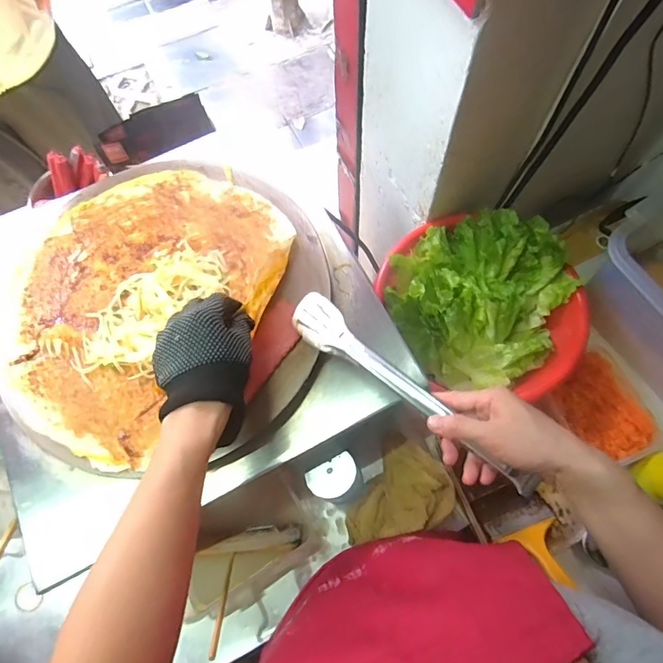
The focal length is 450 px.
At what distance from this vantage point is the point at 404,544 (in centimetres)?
38.4

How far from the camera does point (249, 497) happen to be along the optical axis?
2.130 ft

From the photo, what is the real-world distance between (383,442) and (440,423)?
10.35 inches

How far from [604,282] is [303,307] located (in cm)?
44.1

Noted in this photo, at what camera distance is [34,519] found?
488 millimetres

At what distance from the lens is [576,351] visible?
59.5cm

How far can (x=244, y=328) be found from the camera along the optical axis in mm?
420

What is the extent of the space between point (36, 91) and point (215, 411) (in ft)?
3.209

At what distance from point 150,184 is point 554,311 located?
0.586 metres

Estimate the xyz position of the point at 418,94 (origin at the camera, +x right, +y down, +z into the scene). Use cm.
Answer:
(10.5, -28.5, 54.0)

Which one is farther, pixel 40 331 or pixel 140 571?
pixel 40 331

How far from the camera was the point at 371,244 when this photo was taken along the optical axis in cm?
99.7

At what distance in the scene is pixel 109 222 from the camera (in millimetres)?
565

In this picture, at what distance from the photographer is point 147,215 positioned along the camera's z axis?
0.564 m

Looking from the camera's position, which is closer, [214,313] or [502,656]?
[502,656]

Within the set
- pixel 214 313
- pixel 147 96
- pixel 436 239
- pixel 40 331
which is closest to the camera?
pixel 214 313

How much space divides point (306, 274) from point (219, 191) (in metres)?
0.162

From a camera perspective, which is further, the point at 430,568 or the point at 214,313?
the point at 214,313

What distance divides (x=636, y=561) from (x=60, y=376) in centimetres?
56.4

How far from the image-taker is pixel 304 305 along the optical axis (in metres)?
0.489

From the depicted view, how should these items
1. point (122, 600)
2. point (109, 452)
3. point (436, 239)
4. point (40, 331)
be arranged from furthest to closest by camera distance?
point (436, 239) → point (40, 331) → point (109, 452) → point (122, 600)

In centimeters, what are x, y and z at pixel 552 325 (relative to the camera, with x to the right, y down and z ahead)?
(32.1, -0.9, 65.3)

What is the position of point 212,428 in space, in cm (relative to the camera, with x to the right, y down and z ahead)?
(-9.3, 7.6, 35.0)
